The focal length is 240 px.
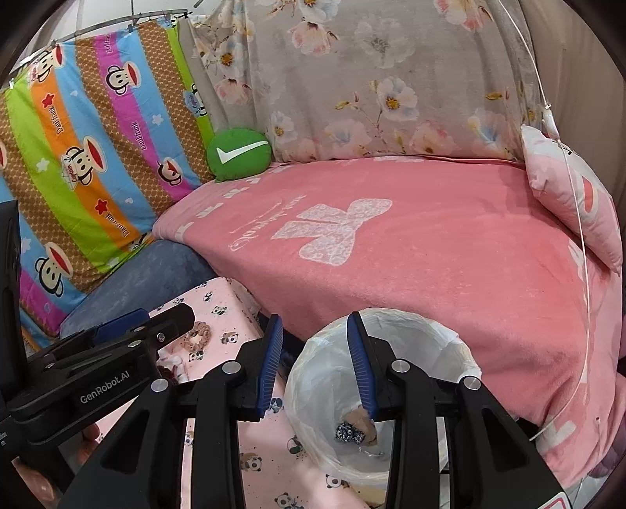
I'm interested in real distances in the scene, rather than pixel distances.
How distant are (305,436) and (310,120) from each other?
107.4 cm

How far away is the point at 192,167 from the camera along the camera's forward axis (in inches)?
41.98

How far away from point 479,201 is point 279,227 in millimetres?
503

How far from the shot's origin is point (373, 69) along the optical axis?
623 millimetres

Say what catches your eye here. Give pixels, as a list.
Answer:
- white cord (580,219)

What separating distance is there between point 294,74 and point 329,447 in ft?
3.755

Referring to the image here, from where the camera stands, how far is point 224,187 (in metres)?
1.064

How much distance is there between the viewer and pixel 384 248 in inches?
17.11

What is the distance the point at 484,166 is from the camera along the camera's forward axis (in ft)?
2.007

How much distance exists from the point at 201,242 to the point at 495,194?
2.772 feet

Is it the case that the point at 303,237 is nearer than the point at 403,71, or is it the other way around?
the point at 303,237

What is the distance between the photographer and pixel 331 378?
0.366m

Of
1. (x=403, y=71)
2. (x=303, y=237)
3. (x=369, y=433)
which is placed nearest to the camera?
(x=369, y=433)

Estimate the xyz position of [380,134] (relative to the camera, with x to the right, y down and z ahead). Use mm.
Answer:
(252, -498, 815)

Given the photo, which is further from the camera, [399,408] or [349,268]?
[349,268]

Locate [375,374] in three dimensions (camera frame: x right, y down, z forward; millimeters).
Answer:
(22, 40, 79)

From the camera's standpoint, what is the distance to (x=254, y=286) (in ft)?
1.909

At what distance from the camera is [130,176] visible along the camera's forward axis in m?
0.785
